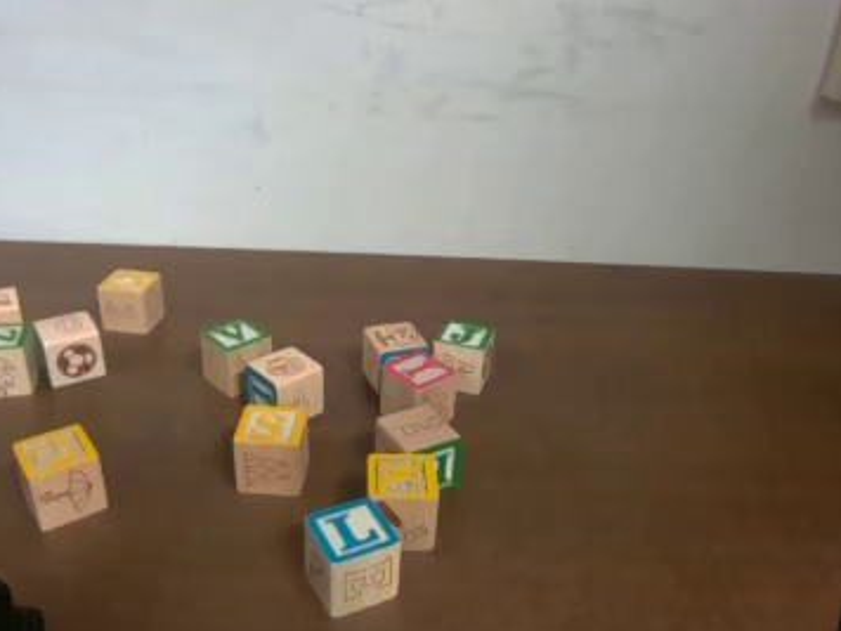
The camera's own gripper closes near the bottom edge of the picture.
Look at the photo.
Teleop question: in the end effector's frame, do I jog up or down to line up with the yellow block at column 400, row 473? down
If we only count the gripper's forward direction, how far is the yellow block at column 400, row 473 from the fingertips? 21.2 centimeters
